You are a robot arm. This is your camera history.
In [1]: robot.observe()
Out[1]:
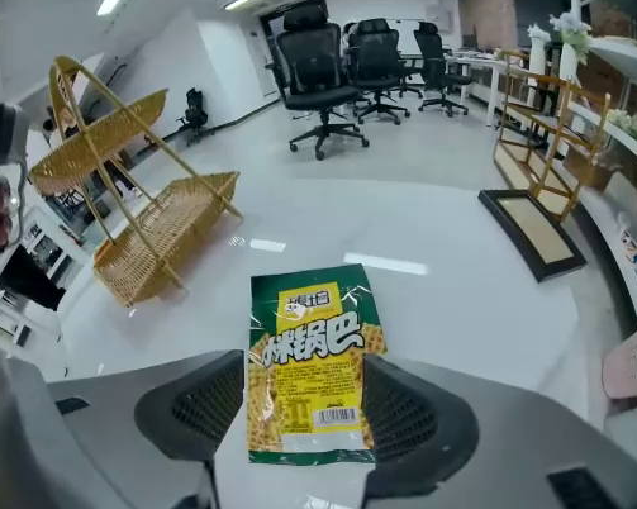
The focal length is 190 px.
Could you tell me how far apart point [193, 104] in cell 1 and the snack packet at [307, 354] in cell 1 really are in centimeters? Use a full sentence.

The straight-line distance between point [193, 104] in cell 1 and the snack packet at [307, 354] in cell 1 is 487.7 cm.

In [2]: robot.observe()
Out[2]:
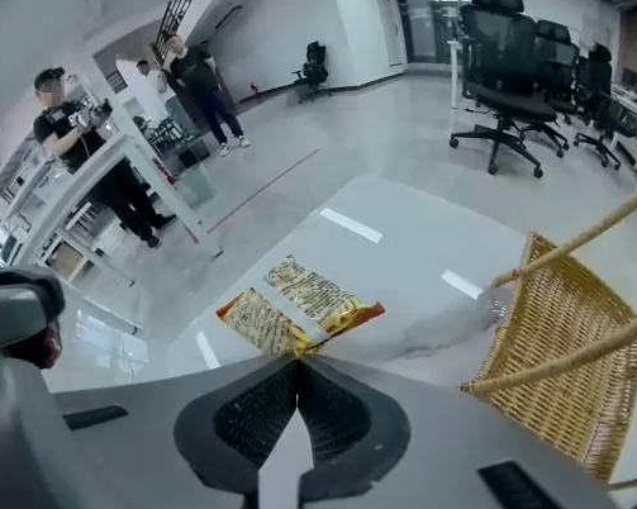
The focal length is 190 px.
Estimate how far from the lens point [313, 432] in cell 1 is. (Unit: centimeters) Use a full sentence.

The image puts point [313, 432] in cell 1 at a depth of 10.4 cm.

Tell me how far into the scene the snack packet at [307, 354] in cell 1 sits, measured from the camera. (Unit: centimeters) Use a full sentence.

The camera depth at the snack packet at [307, 354] in cell 1 is 14.0 cm.

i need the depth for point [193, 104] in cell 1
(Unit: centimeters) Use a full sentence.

Measured from the camera, point [193, 104] in cell 1 is 285.4 cm away.

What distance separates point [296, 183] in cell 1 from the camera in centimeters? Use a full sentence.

Seen from the camera, point [296, 183] in cell 1 lies at a depth of 33.8 cm.

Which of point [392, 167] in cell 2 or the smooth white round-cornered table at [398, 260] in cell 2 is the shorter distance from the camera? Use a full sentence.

Between point [392, 167] in cell 2 and the smooth white round-cornered table at [398, 260] in cell 2, the one more in the foreground is the smooth white round-cornered table at [398, 260] in cell 2.

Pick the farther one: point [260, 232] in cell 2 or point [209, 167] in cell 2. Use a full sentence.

Of the pair point [260, 232] in cell 2 and point [209, 167] in cell 2, the one farther out is point [209, 167] in cell 2.

